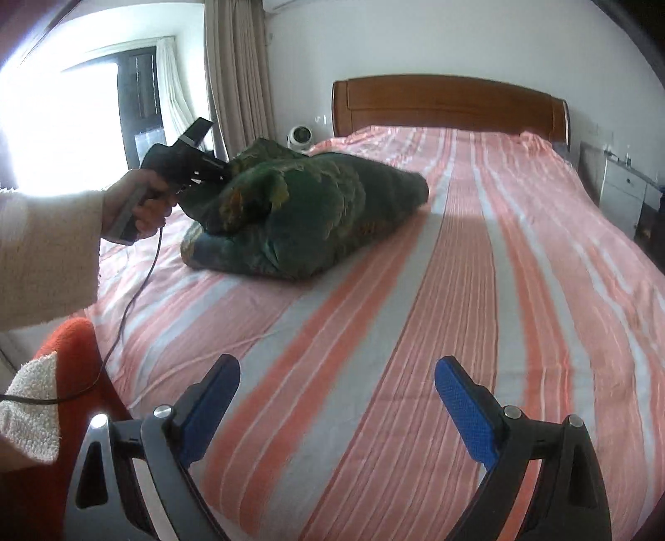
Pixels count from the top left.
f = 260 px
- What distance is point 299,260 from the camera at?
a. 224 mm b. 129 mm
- a
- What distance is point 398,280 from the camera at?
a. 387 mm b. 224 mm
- b
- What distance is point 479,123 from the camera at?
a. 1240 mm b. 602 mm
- a
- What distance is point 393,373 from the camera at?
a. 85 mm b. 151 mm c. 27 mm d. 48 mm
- b
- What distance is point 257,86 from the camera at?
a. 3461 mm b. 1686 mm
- b
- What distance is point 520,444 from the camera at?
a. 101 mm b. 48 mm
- b
